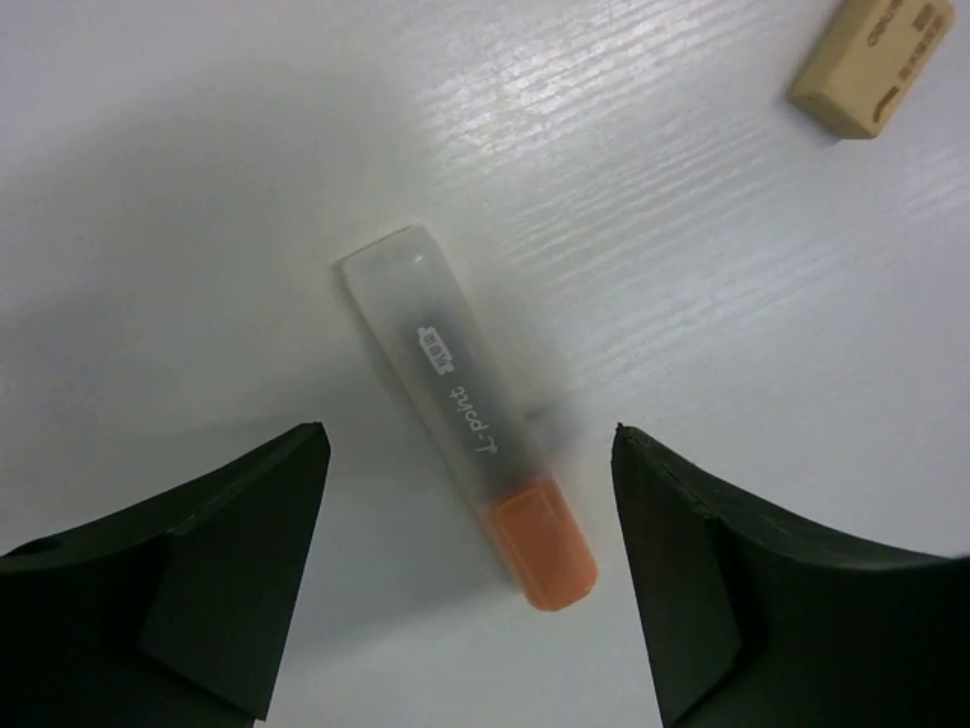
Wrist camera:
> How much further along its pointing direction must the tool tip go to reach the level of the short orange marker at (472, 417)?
roughly 0.9 centimetres
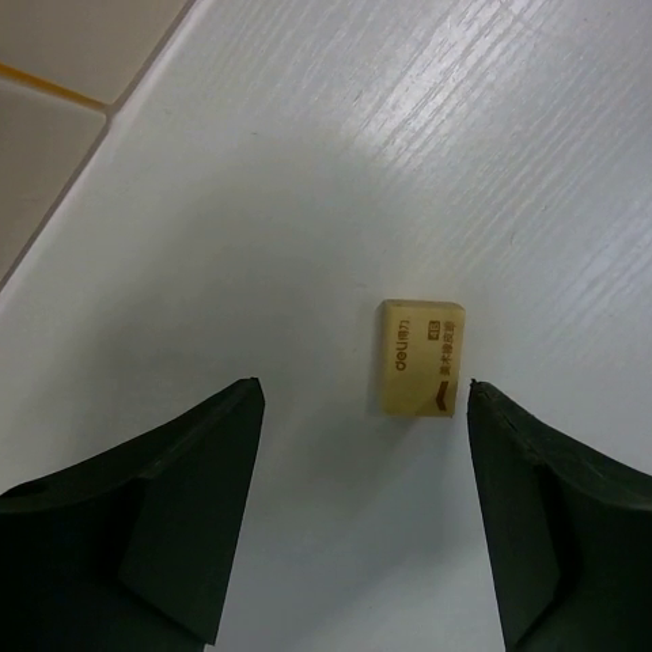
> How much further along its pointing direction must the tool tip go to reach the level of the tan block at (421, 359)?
roughly 0.8 centimetres
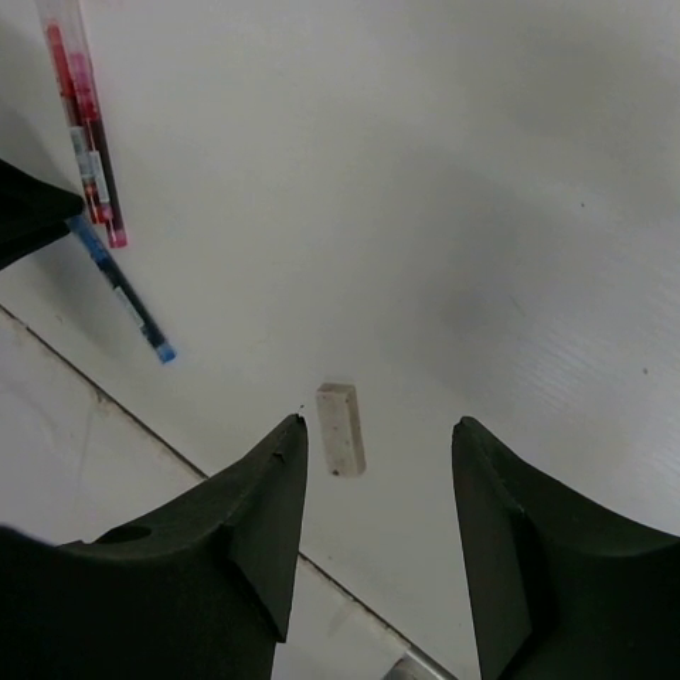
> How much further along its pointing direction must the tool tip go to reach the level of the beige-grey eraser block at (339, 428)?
roughly 9.0 centimetres
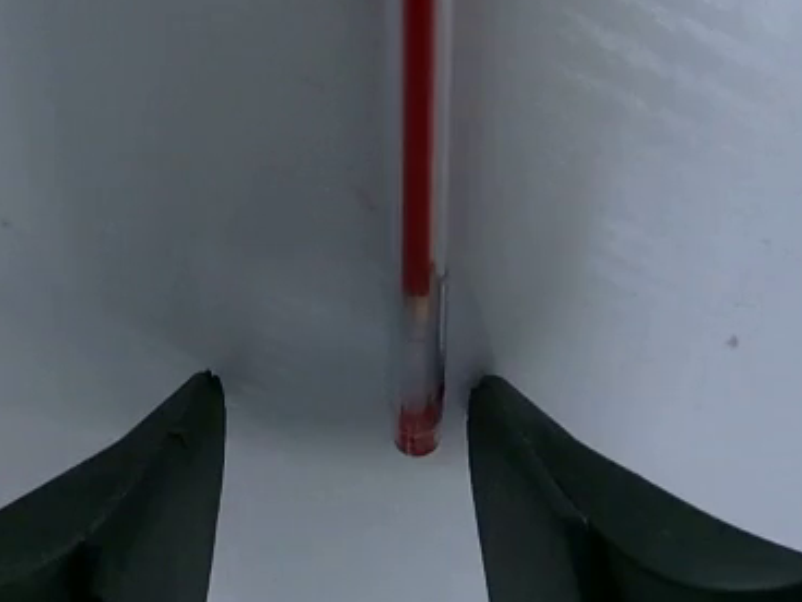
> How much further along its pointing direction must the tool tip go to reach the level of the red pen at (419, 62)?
roughly 1.0 centimetres
